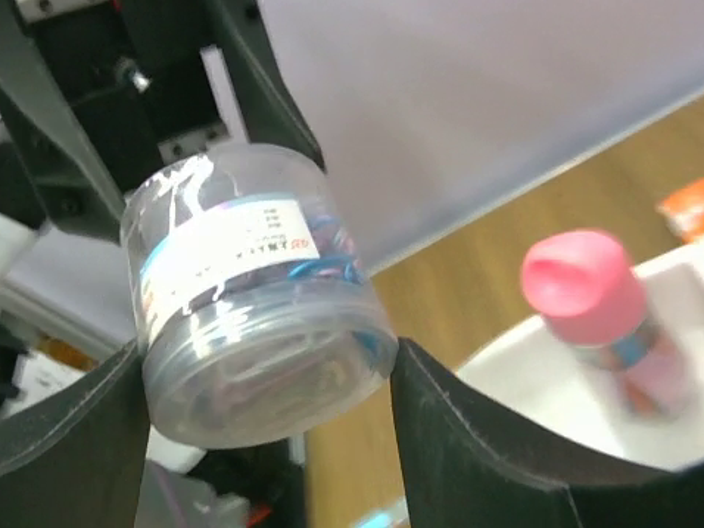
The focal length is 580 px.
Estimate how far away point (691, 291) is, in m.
0.279
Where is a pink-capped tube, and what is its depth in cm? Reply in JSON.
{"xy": [582, 286], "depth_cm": 22.8}
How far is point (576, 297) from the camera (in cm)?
23.0
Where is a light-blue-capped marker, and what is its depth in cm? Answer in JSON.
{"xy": [379, 522], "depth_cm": 57.6}
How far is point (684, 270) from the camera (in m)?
0.277
